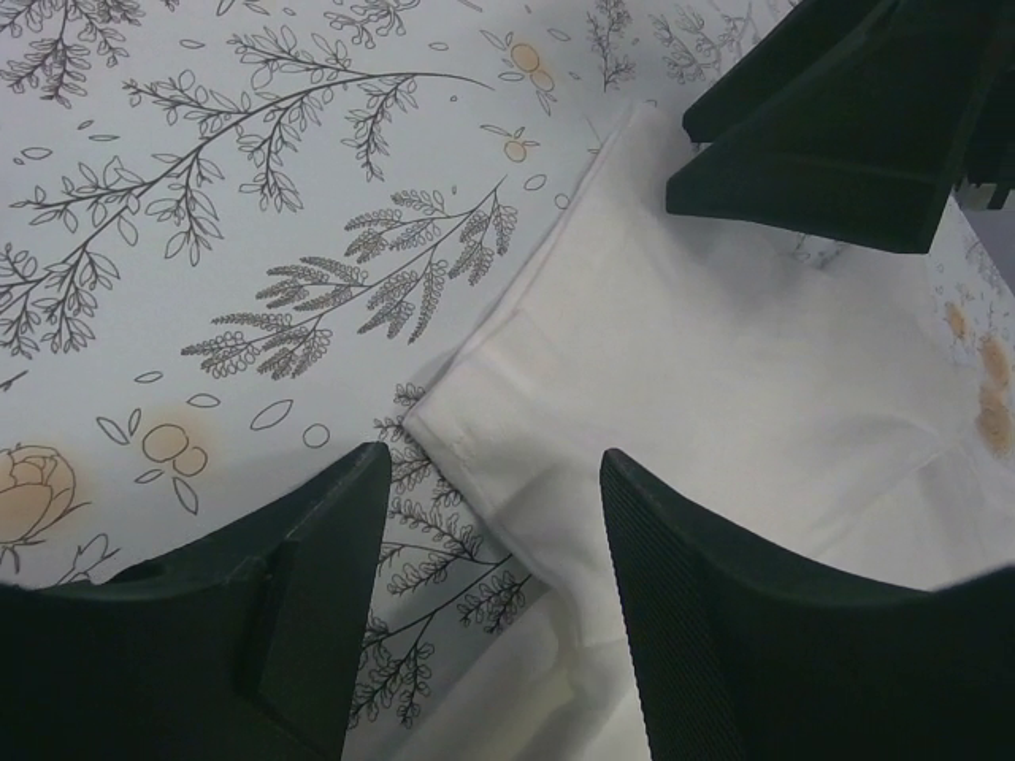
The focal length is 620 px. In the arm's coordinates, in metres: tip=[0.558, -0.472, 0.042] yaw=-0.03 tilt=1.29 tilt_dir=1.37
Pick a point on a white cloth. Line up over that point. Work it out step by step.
White cloth: at (790, 397)
Where the gripper would land: (469, 469)
Gap right in the picture ~ 0.136 m
Gap up in the picture ~ 0.044 m
Picture right, in the arm's axes = (cos(yaw), sin(yaw)) = (cos(-0.03), sin(-0.03)) = (1.000, -0.030)
Picture up, in the arm's axes = (-sin(yaw), cos(yaw)) = (0.030, 1.000)
Move = gap right * picture right + gap up * picture up = 0.136 * (1.000, -0.030) + 0.044 * (0.030, 1.000) = (0.137, 0.040) m
Target = tip + move = (0.558, -0.472) + (0.137, 0.040) = (0.695, -0.432) m
Length of the move = sqrt(0.137**2 + 0.040**2) = 0.143 m
Already lined up (within 0.02 m)? 0.143 >= 0.02, so no
